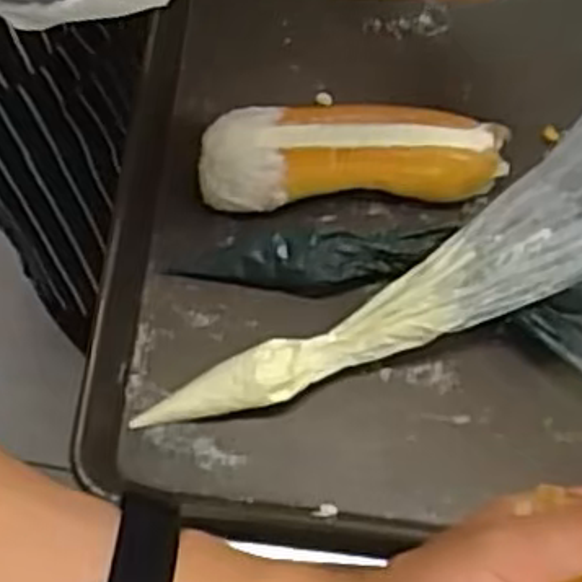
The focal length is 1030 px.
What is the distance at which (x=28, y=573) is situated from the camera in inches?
12.99

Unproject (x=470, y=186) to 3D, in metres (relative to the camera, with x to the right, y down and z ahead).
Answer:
(0.114, -0.067, 0.665)

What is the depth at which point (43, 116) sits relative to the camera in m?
0.81

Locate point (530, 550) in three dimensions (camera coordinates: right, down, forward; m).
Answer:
(0.076, 0.082, 0.342)

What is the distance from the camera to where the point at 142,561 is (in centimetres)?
34.8

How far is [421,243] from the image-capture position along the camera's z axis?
0.63 meters

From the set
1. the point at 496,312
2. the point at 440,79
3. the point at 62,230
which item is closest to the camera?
the point at 496,312

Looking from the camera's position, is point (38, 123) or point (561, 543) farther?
point (38, 123)

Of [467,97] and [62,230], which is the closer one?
[467,97]

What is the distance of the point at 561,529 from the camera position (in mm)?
343

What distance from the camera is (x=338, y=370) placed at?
24.14 inches

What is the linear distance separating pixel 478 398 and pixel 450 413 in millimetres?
19

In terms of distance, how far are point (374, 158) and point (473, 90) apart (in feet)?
0.43

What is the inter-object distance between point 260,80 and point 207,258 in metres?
0.15

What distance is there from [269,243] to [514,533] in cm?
31.9

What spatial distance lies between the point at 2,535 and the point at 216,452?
0.29 metres

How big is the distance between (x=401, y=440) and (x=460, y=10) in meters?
0.32

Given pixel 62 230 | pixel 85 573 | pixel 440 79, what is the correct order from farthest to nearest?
pixel 62 230 > pixel 440 79 > pixel 85 573

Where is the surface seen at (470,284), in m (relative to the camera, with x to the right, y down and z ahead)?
(0.100, -0.004, 0.591)

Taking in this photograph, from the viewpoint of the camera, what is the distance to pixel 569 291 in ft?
1.98

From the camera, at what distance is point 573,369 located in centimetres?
61.8

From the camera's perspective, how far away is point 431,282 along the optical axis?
0.60m

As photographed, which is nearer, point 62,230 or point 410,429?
point 410,429
